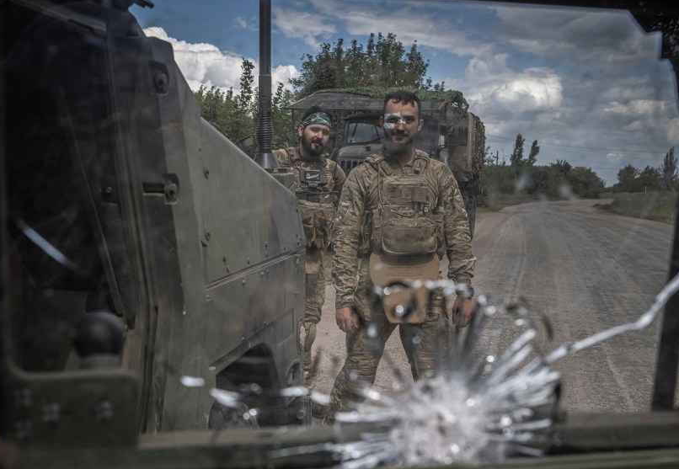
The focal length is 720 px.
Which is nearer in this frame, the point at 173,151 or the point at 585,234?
the point at 173,151

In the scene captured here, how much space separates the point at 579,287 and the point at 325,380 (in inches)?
80.8

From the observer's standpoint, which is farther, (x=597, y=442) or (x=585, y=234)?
(x=585, y=234)

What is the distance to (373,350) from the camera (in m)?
3.57

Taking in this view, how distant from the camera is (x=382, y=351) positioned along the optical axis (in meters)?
3.38

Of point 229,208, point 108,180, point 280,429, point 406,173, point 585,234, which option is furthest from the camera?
point 406,173

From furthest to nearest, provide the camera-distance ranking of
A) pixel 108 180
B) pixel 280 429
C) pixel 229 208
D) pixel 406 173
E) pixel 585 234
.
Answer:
pixel 406 173
pixel 585 234
pixel 229 208
pixel 108 180
pixel 280 429

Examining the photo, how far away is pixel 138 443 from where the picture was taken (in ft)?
3.76

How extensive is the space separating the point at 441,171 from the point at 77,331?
2.65 meters

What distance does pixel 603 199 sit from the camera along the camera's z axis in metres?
2.70

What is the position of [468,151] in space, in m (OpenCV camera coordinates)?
(1.54, -0.98, 8.64)

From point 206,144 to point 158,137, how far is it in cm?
32

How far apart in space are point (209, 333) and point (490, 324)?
142 centimetres

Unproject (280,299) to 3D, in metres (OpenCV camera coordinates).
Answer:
(-0.26, 0.29, 3.20)

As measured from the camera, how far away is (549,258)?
17.8ft

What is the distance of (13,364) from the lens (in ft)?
3.72

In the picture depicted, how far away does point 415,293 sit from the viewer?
2.47 metres

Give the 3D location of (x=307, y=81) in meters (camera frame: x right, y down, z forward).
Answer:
(-0.16, -0.75, 3.58)

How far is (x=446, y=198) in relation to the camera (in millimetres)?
3711

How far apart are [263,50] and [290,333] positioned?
1.36 m

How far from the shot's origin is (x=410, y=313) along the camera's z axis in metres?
2.80

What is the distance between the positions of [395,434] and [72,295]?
1.15m

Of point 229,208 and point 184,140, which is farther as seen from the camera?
point 229,208
